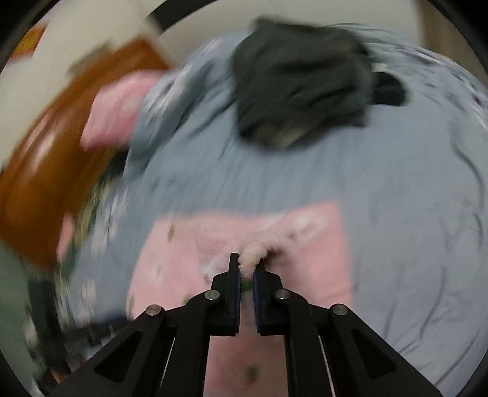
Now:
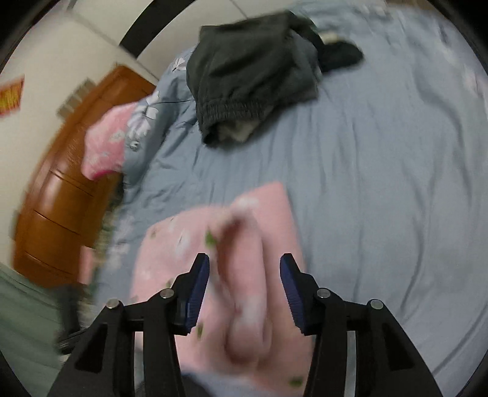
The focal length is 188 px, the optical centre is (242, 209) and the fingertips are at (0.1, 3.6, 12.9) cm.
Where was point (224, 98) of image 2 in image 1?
[281, 97]
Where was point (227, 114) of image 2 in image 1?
[282, 115]
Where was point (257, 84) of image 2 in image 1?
[321, 94]
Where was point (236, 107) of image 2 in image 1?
[293, 110]
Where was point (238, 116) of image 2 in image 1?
[292, 120]
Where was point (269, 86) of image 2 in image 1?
[333, 100]
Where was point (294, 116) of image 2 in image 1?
[343, 137]
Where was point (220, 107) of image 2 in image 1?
[276, 104]
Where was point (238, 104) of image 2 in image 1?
[295, 107]
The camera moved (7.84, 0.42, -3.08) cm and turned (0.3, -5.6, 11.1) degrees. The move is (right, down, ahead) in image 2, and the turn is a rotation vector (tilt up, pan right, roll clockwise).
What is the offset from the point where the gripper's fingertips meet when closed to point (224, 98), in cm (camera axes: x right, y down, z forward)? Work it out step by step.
In image 1: (281, 97)
Lens distortion: too large to triangulate
Depth ≈ 26.2 cm
Right of the camera ≈ -2.9 cm
Down from the camera ≈ -17.8 cm
Offset = (right, down, depth) − fingertips = (-2.9, -17.8, 26.2) − (0.1, 3.6, 12.9) = (-3.0, -21.4, 13.3) cm
Between the fingers? no
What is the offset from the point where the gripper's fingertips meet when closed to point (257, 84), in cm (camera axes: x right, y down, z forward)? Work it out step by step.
In image 1: (321, 94)
Lens distortion: too large to triangulate
Depth ≈ 24.5 cm
Right of the camera ≈ 2.3 cm
Down from the camera ≈ -19.5 cm
Offset = (right, down, depth) − fingertips = (2.3, -19.5, 24.5) − (0.1, 3.6, 12.9) = (2.2, -23.1, 11.6) cm
Between the fingers? no
